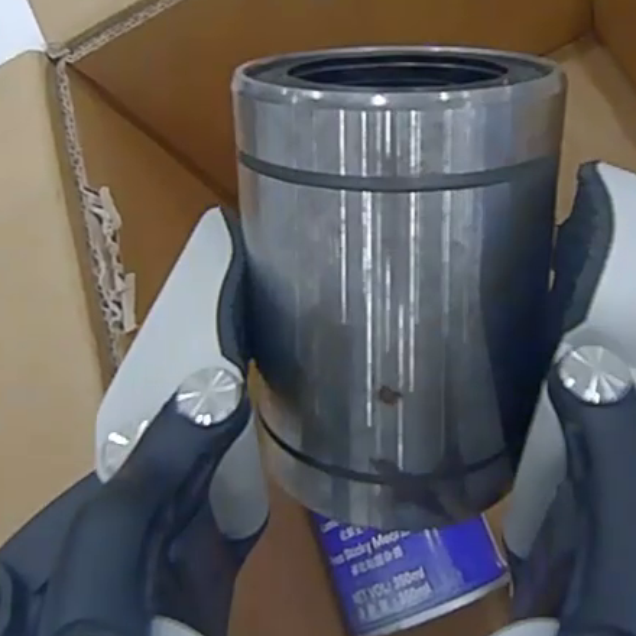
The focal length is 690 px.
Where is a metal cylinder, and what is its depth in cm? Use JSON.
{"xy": [401, 146], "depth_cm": 9.2}
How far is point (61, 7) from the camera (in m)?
0.259
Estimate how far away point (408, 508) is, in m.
0.105
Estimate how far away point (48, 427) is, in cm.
20.0
